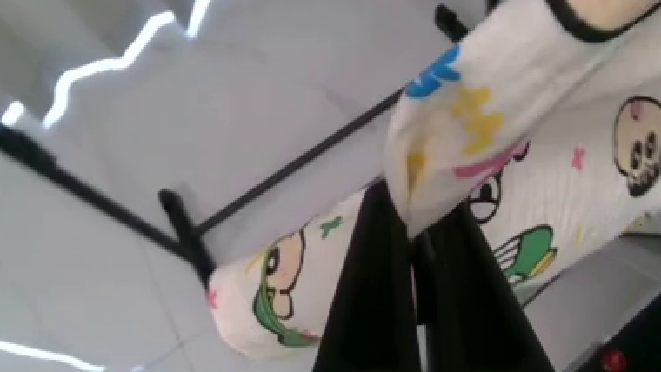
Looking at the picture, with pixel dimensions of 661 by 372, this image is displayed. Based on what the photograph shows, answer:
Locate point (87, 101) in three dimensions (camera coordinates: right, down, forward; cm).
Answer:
(-57.5, -19.9, 137.7)

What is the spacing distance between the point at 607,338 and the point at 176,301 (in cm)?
78.7

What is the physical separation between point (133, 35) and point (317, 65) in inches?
18.33

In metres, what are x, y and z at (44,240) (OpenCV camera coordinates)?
(-0.621, 0.121, 1.250)

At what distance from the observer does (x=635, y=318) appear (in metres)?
0.682

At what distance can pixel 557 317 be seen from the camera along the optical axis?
2.316ft

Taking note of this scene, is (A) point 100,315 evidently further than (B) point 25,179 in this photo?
No

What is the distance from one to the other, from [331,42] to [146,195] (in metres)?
0.530

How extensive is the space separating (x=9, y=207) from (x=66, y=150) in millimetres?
178

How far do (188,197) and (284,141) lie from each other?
23.5 cm

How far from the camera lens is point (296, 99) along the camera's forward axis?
1.253 m

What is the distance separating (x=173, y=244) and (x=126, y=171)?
346 millimetres

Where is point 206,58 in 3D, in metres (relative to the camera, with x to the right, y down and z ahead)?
(-0.290, -0.299, 1.354)

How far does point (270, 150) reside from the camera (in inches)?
47.93

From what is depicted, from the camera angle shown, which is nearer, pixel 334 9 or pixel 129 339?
pixel 129 339

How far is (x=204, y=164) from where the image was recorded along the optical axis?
4.071 feet

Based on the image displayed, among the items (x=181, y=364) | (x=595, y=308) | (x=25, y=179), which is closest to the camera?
(x=595, y=308)

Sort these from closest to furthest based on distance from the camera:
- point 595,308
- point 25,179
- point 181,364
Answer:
point 595,308 → point 181,364 → point 25,179

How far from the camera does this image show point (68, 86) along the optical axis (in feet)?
4.576

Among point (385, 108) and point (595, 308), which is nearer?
point (595, 308)

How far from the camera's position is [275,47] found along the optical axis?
132.4cm

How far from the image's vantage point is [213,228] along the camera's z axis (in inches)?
46.15

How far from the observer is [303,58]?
129.3 centimetres
